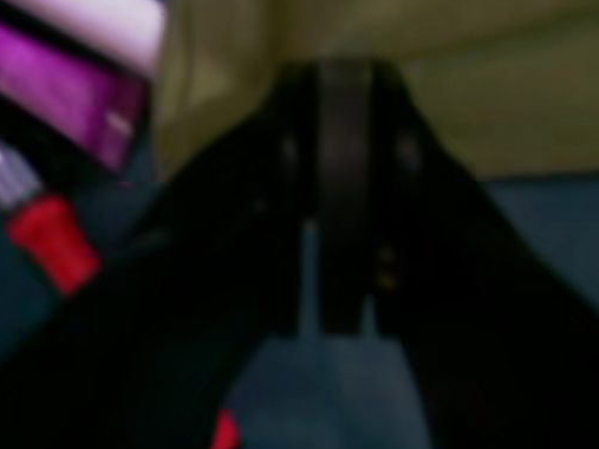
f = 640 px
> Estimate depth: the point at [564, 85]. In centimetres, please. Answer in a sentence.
In this image, the depth of the point at [564, 85] is roughly 11.8 centimeters.
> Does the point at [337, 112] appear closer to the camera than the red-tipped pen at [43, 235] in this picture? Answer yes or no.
yes
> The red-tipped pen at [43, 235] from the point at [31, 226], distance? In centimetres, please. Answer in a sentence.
Going straight from the red-tipped pen at [43, 235] to the point at [31, 226] covers 0.4 centimeters.
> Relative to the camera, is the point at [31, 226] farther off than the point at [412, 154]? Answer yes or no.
yes
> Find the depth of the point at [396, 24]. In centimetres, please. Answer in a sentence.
The distance from the camera to the point at [396, 24] is 12.2 centimeters.
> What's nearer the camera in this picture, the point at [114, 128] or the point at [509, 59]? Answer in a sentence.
The point at [114, 128] and the point at [509, 59] differ in depth, and the closer of them is the point at [509, 59].
